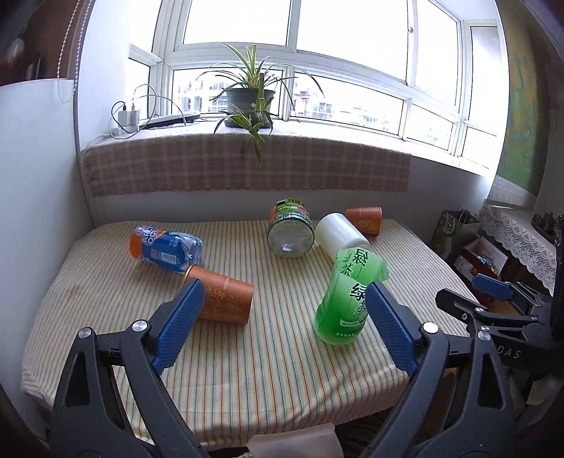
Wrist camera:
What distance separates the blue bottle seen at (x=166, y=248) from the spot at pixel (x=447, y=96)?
86.3 inches
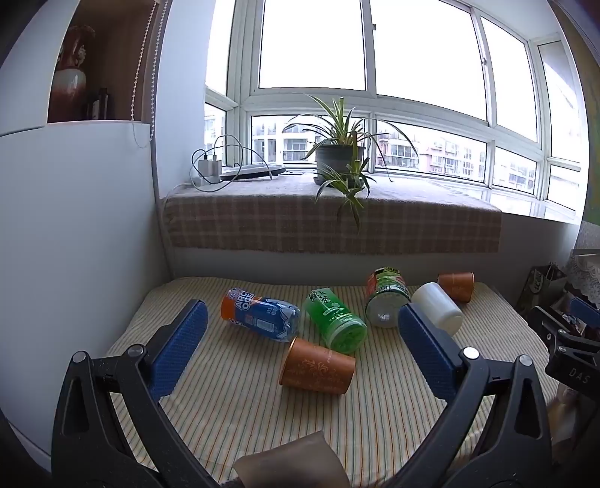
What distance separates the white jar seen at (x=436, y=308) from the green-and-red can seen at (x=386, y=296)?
3.7 inches
